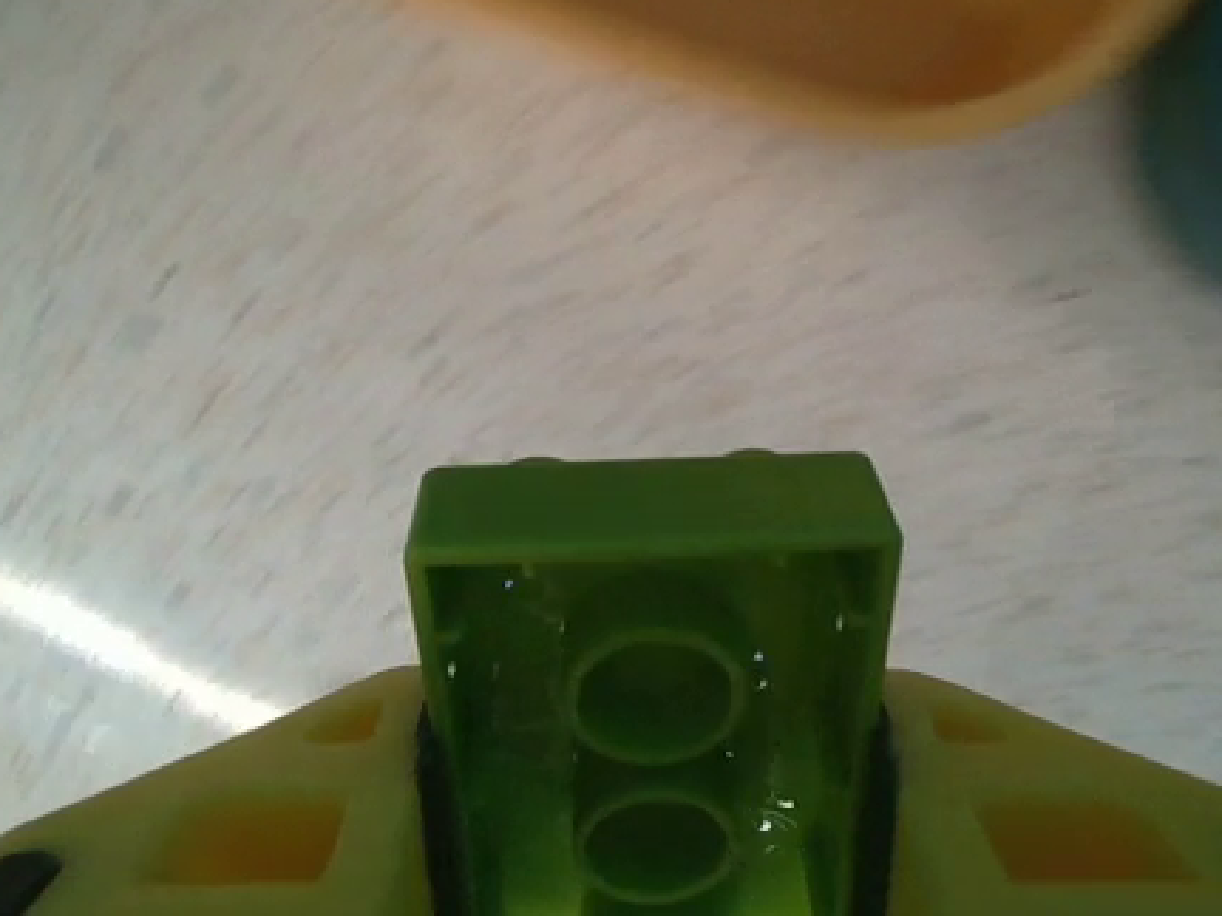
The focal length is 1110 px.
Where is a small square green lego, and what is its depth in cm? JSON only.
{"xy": [653, 636], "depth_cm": 7.1}
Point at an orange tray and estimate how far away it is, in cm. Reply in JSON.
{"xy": [911, 18], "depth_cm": 22.6}
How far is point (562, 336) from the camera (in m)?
0.23
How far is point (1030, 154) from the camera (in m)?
0.23
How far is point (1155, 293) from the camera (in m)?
0.23
